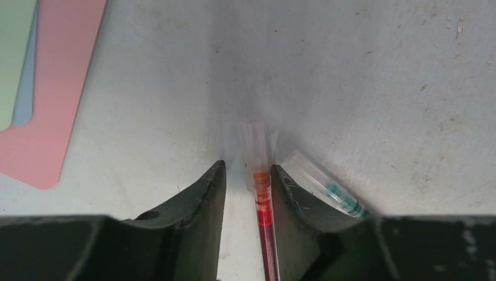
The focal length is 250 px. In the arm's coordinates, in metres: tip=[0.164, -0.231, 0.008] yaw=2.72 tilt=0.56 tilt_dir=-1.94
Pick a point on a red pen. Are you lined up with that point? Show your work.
Red pen: at (261, 205)
Going straight down, the gripper lands at: (246, 168)
Error right in the image ≈ 0.009 m
Error up in the image ≈ -0.025 m
Image right, in the arm's axes = (cos(yaw), sin(yaw)) = (cos(2.72), sin(2.72)) = (-0.912, 0.409)
Image up, in the arm's axes = (-sin(yaw), cos(yaw)) = (-0.409, -0.912)
Move = error right × image right + error up × image up = 0.009 × (-0.912, 0.409) + (-0.025) × (-0.409, -0.912) = (0.002, 0.026) m
Target = tip + move = (0.164, -0.231) + (0.002, 0.026) = (0.166, -0.205) m
Length of the move = √(0.002² + 0.026²) = 0.026 m
Lined up (within 0.02 m)? 0.026 ≥ 0.02, so no
